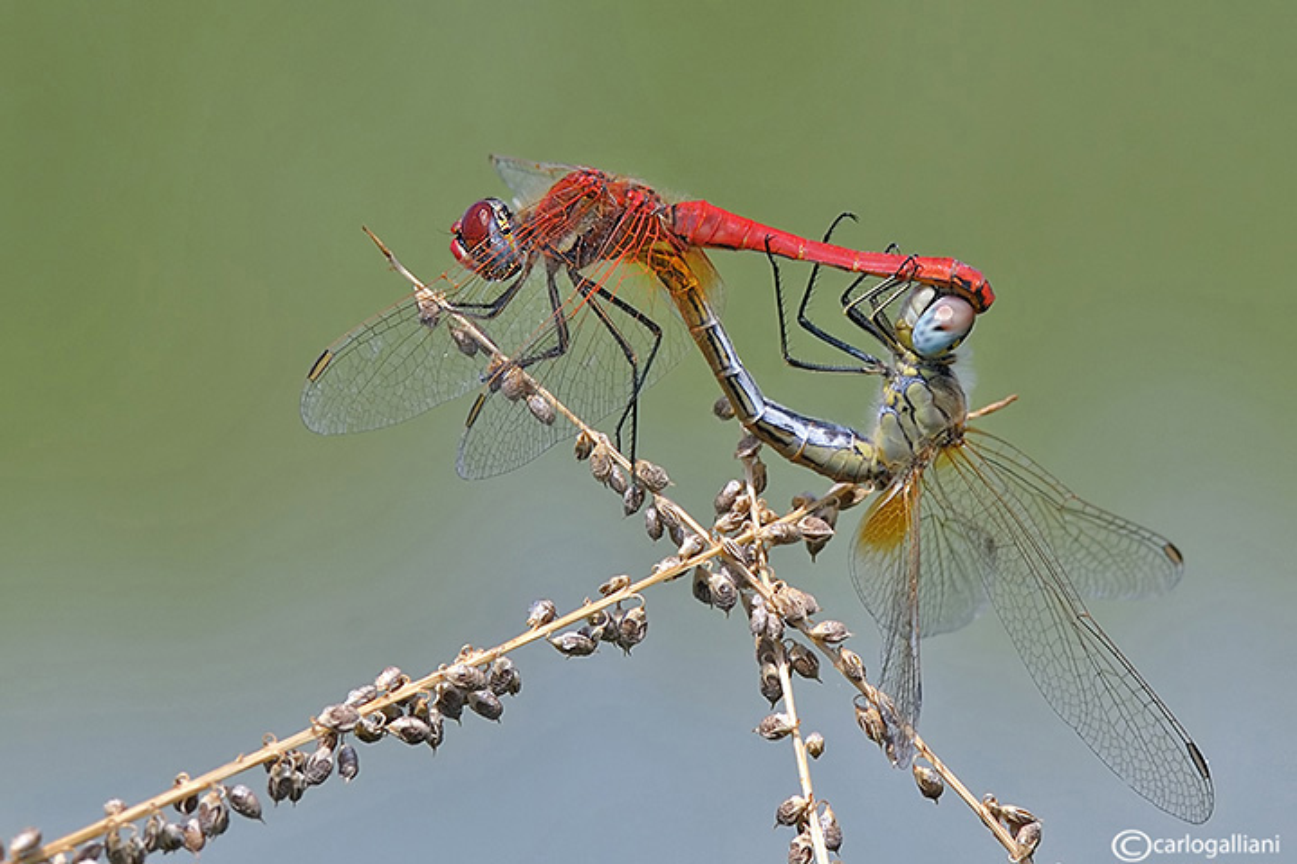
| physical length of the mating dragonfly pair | 6.3 cm. |
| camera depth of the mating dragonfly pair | 11.7 cm. |
